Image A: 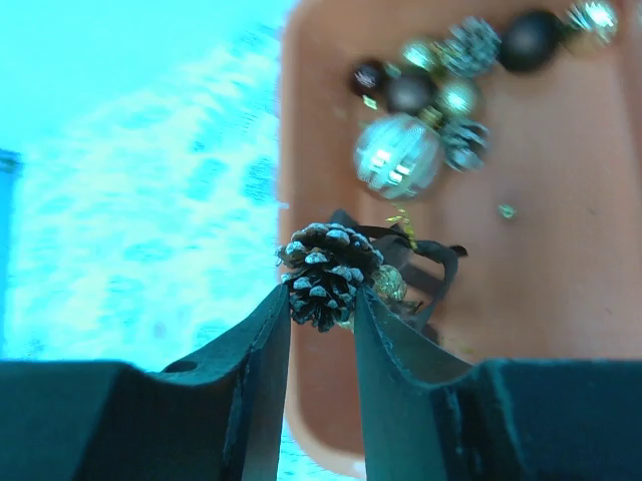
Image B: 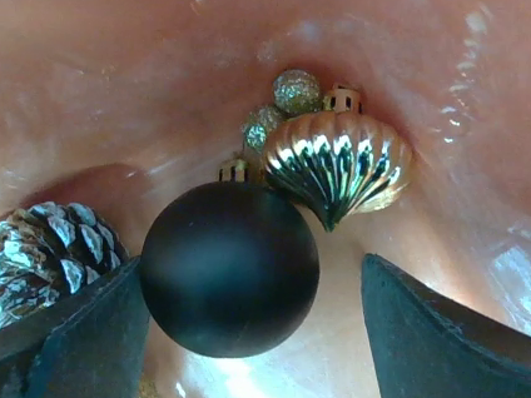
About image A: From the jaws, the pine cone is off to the right as seen in the photo.
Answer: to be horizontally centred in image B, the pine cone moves right.
